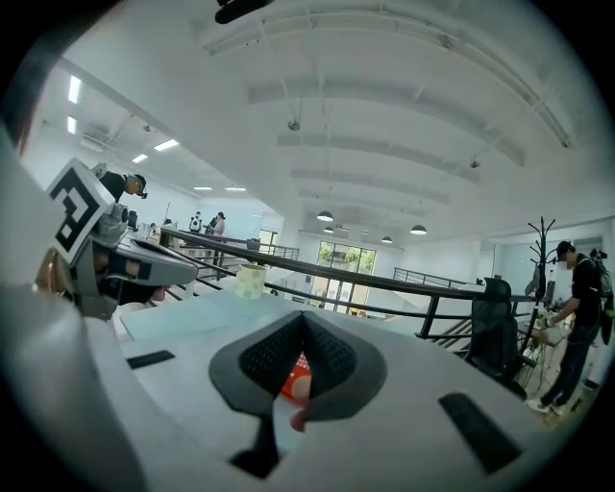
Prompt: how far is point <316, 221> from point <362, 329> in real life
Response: They're about 6.36 meters apart.

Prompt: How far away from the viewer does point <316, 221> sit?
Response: The depth is 6.86 meters.

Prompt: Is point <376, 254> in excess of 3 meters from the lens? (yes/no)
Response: Yes

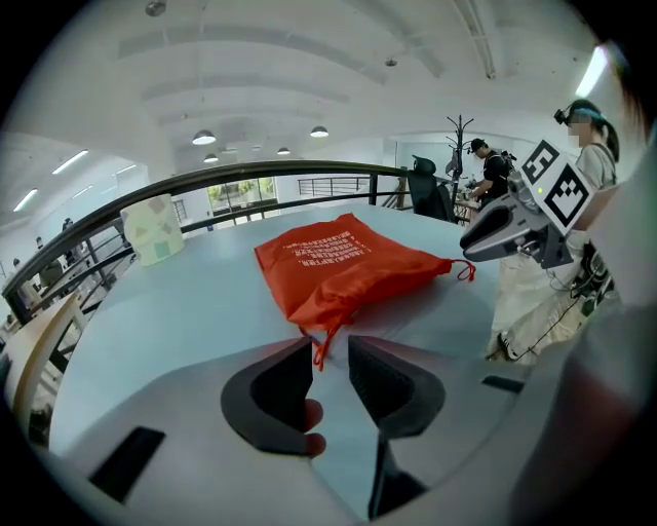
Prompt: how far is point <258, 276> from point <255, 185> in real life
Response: They're about 6.54 meters apart.

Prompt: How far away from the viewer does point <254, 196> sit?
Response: The depth is 5.43 meters.

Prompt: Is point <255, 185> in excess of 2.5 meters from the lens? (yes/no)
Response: Yes

